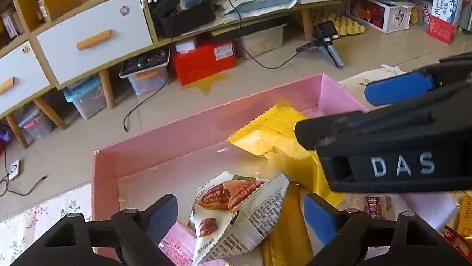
<question>will need to grip the white printed packet at pixel (x=236, y=211), how wide is it
(in mm)</question>
<answer>Approx. 56 millimeters.</answer>
<question>Compare the depth of the pink box at pixel (x=172, y=158) and the printed yellow packet at pixel (x=268, y=136); which is closer to the camera?</question>
<answer>The printed yellow packet.</answer>
<question>How much is the distance from the printed yellow packet at pixel (x=268, y=136) to the pink box at pixel (x=172, y=158)? (in mm)</question>
<answer>Approx. 103 millimeters.</answer>
<question>distance from camera to the white printed packet at pixel (x=236, y=211)? (in mm)</question>
<answer>Approx. 153 millimeters.</answer>
